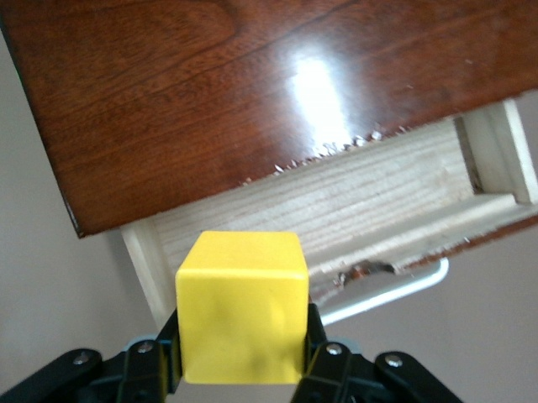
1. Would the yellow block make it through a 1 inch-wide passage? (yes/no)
No.
